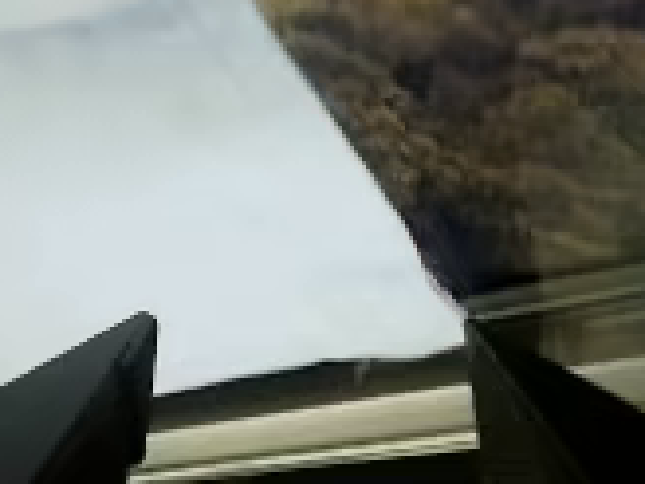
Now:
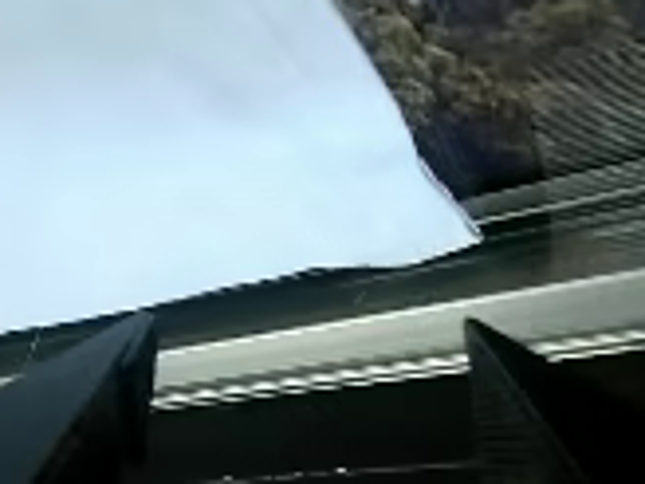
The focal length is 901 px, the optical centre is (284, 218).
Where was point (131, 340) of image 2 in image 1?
on the gripper
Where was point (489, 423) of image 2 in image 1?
on the gripper
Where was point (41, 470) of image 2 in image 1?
on the gripper
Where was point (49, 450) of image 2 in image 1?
on the gripper
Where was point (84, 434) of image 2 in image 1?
on the gripper
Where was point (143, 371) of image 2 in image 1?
on the gripper
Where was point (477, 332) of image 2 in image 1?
on the gripper
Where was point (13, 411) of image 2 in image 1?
on the gripper
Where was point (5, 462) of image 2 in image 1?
on the gripper
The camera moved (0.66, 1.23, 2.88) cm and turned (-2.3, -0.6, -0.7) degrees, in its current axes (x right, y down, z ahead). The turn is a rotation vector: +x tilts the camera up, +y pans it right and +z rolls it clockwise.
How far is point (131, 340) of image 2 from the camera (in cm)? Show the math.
Match in image 1: it moves with the camera, so can't triangulate
Depth ≈ 14.9 cm
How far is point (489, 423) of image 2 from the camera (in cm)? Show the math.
Match in image 1: it moves with the camera, so can't triangulate
Depth ≈ 15.2 cm
